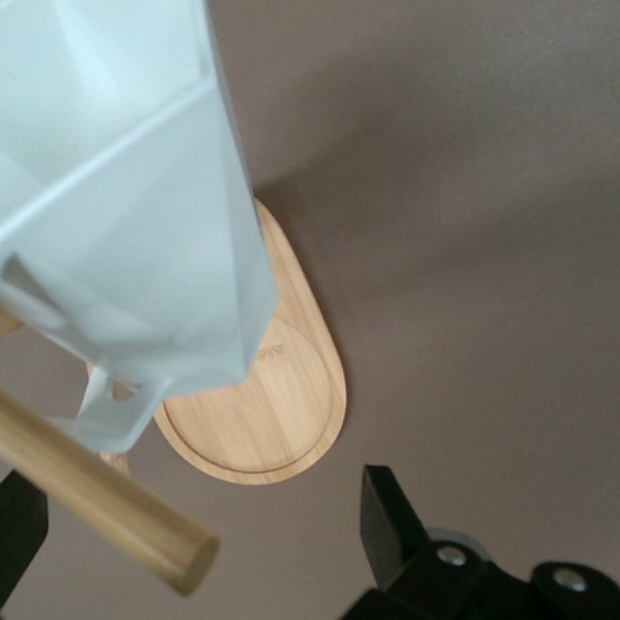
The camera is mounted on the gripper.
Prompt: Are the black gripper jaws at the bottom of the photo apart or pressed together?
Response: Apart

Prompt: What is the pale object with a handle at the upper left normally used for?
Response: It is normally used for holding drinks.

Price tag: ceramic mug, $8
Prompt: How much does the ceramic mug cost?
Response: The ceramic mug costs $8.

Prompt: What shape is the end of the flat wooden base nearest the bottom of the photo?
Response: Rounded, like a semicircle

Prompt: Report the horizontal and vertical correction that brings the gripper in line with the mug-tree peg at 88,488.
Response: It needs 1 centimetre left and 4 centimetres up.

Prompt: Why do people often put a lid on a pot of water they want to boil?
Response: The lid keeps heat in so the water boils sooner.

